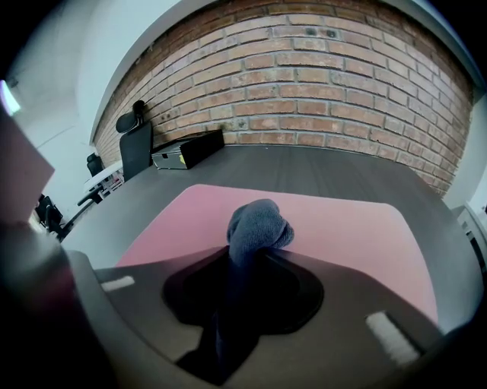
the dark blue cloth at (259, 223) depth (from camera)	9.5 cm.
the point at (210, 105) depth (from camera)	43.1 cm.
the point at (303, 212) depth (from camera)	15.8 cm.
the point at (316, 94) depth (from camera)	28.6 cm.
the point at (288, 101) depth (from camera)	33.8 cm.
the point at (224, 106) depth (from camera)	41.7 cm.
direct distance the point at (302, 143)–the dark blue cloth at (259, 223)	43.6 cm.
